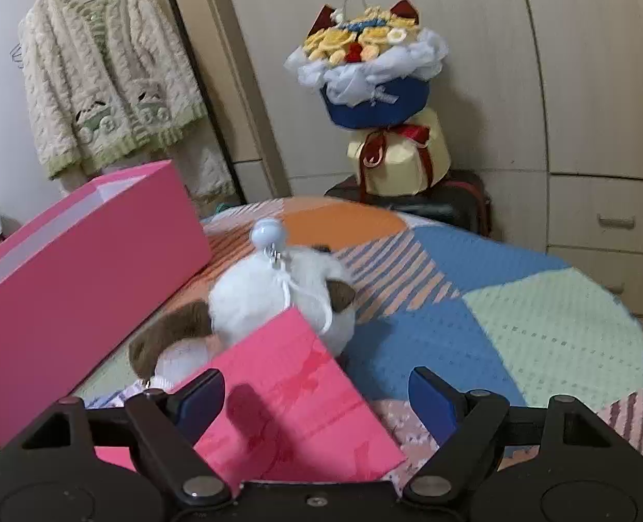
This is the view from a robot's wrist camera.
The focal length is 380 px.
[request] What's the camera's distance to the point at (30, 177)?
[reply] Maybe 1.249 metres.
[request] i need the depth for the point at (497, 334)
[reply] I'd say 0.213 metres.
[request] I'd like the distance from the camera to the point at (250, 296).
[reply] Depth: 0.189 metres.
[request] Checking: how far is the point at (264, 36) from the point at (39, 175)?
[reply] They're about 1.138 metres apart.
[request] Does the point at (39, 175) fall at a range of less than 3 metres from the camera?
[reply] yes
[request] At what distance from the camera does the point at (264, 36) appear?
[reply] Looks like 0.867 metres.
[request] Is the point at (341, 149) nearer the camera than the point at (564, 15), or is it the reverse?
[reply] It's the point at (564, 15).
